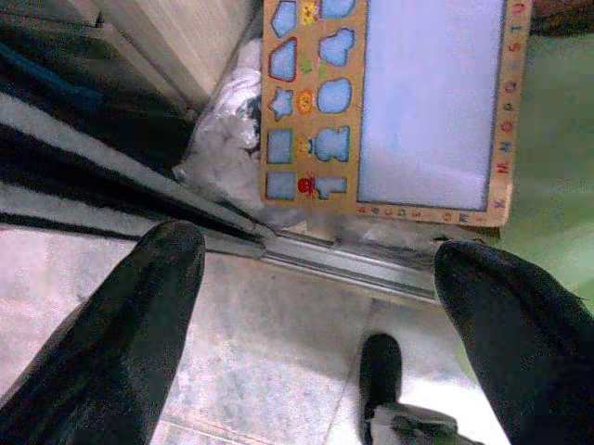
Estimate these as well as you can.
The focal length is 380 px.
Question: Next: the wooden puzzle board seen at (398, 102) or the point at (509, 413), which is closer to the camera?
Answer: The point at (509, 413).

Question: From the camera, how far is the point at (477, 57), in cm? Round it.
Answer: Somewhere near 21 centimetres.

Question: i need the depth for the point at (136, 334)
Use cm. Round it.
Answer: 6 centimetres from the camera.

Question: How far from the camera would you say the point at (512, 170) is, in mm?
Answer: Estimated at 209 millimetres.

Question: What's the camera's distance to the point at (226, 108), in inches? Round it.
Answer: 12 inches.

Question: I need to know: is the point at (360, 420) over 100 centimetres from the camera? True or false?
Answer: false

